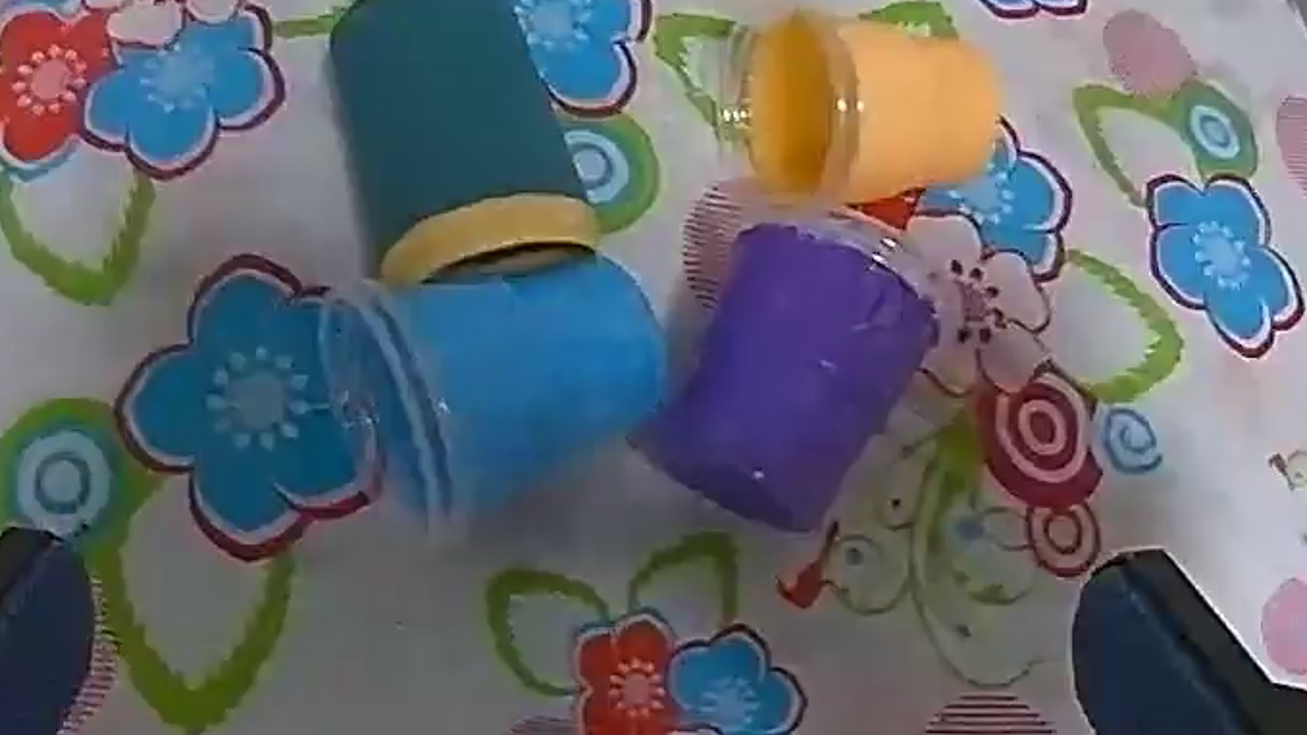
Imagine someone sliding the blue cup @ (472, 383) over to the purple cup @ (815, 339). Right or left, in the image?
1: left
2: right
2
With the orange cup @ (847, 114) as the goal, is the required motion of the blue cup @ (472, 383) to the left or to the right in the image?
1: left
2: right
2
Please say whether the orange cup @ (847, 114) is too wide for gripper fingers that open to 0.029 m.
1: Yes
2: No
1
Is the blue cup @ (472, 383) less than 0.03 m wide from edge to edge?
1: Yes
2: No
2
